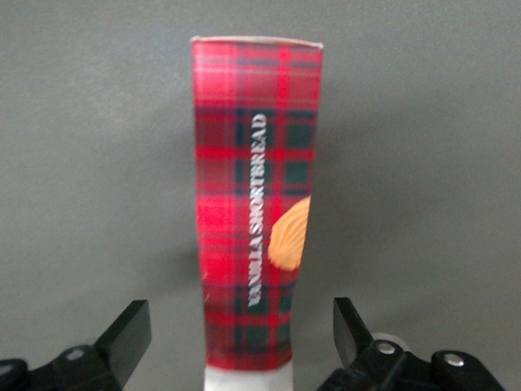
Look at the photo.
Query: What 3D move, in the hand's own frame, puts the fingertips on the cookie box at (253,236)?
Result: Approximately 0.9 centimeters to the right, 4.8 centimeters up and 4.5 centimeters back.
